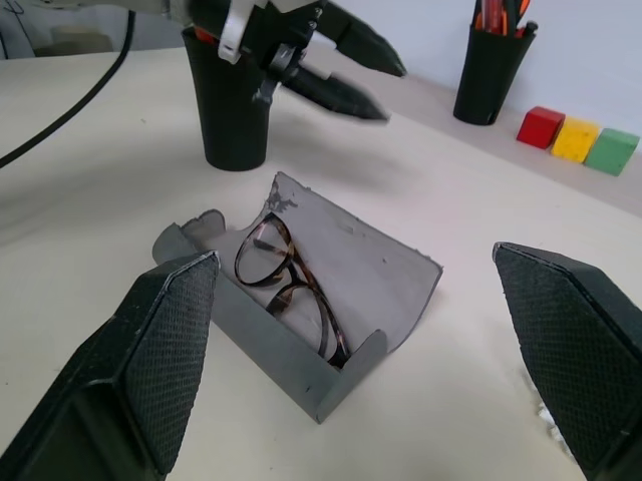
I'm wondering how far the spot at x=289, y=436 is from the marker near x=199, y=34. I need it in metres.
That's roughly 0.277 metres.

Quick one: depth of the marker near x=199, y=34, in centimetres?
I'd estimate 29.0 centimetres.

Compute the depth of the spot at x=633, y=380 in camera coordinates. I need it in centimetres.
5.8 centimetres.

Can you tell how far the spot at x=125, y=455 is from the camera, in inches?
The depth is 2.4 inches.

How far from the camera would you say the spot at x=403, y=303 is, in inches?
Depth: 9.3 inches.

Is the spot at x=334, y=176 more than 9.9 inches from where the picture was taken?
Yes

